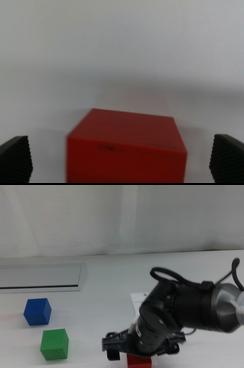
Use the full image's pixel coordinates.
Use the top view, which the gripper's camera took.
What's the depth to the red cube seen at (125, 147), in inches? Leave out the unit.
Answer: 4.3
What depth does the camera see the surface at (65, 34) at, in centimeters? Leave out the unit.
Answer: 14.2
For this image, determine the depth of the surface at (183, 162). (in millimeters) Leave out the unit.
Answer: 116
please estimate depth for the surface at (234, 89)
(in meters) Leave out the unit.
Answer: 0.140
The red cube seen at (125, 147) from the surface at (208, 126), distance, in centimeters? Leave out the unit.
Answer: 6.3
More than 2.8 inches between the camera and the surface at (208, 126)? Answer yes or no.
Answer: Yes.
